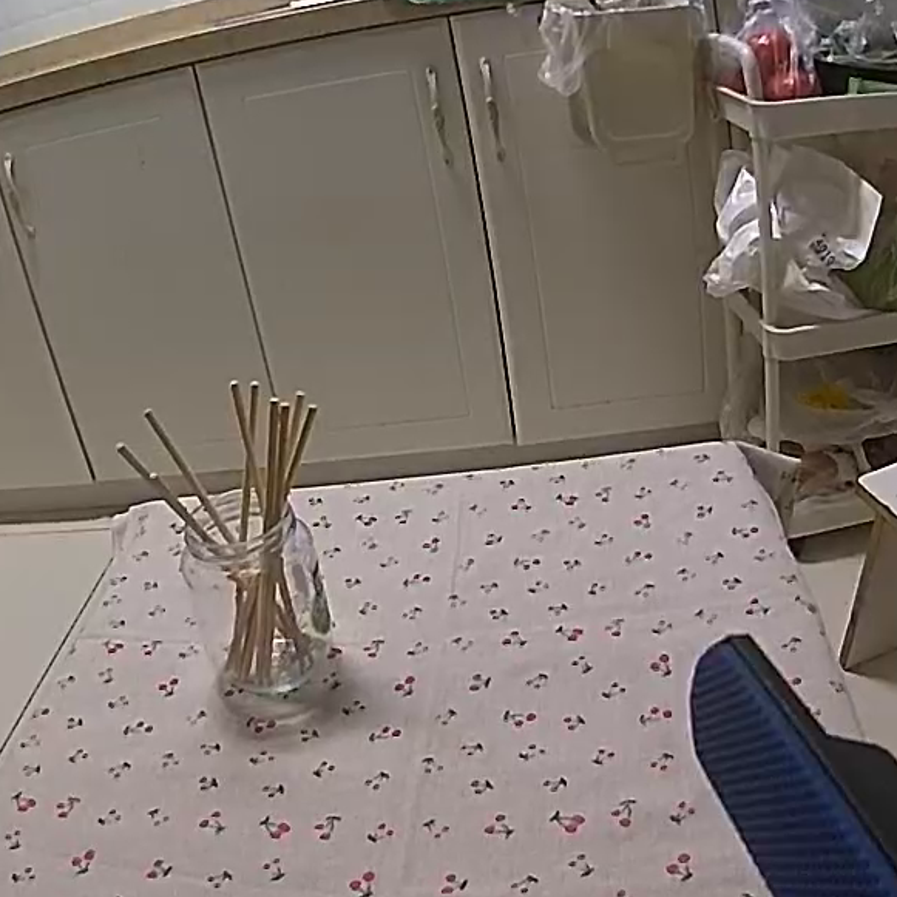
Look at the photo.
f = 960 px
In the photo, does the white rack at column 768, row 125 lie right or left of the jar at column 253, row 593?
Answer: right
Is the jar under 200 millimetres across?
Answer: yep
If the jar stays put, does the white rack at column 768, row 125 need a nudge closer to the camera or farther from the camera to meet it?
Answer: closer
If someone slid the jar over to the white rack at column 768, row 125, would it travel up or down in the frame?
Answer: up
